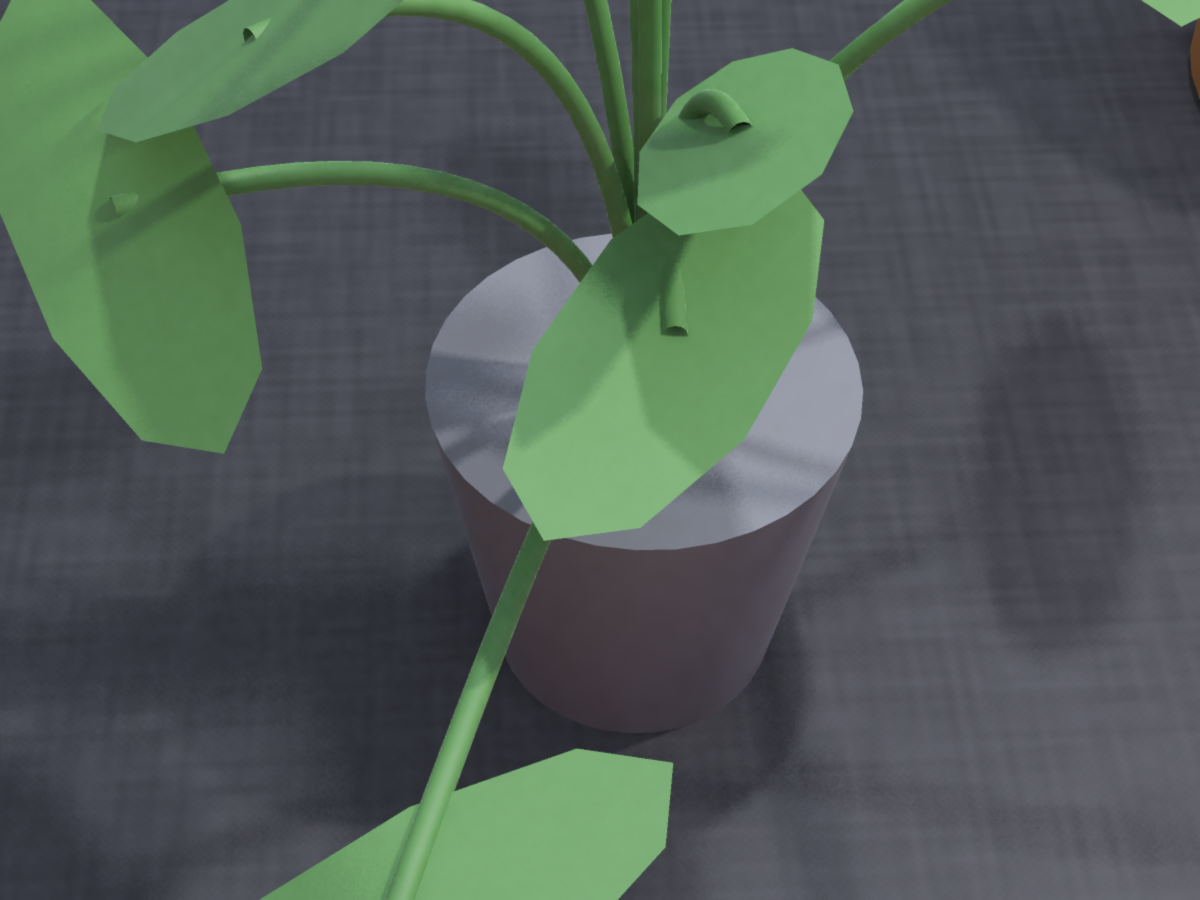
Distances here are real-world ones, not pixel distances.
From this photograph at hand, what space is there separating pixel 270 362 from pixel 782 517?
0.593ft

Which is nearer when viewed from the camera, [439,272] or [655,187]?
[655,187]

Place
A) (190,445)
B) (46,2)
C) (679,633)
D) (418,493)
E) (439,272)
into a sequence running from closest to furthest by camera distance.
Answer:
(190,445), (46,2), (679,633), (418,493), (439,272)

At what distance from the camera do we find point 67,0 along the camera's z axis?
0.37 metres

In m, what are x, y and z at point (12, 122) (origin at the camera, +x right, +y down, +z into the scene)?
(-0.097, -0.054, 0.365)

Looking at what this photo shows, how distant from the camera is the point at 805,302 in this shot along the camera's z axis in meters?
0.35

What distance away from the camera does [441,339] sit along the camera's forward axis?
1.470 feet

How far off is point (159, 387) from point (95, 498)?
189mm

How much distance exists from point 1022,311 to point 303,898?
1.042 ft

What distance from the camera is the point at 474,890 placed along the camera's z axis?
30.3 cm

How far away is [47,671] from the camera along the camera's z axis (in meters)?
0.49

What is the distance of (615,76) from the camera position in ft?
1.29

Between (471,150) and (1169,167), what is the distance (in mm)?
191

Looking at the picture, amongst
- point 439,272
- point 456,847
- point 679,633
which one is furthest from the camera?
point 439,272

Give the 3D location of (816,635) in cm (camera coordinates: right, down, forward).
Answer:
(4.9, 4.2, 49.8)

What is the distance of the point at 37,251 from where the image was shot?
1.164ft

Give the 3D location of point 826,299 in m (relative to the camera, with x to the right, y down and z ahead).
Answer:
(0.058, -0.039, 0.570)

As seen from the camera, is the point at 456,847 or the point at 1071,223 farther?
the point at 1071,223

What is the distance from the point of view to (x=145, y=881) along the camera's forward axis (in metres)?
0.45

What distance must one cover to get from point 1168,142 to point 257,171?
13.13 inches

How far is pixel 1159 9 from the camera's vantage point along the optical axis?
398mm
